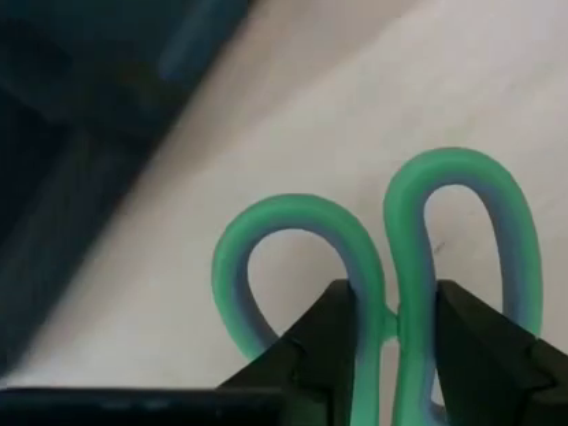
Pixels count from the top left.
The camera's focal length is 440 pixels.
Prompt: Guess how far the green-handled scissors near (x=375, y=276) is from the lens. (in cm) Just the number.
Response: 9.4

Prompt: what depth is point (x=348, y=199) at
(in cm) Just the number.
Response: 15.4

Prompt: What's the camera depth reading for point (x=169, y=163) (cm)? Just the number.
Response: 16.7

Prompt: What distance separates point (x=330, y=270) from the camera (cm)? Just the number.
Response: 15.4

Prompt: Range to point (x=388, y=14) (cm)? Just the number.
Response: 15.4

Prompt: Depth reading at point (x=327, y=254) (cm)? Just the number.
Response: 15.5

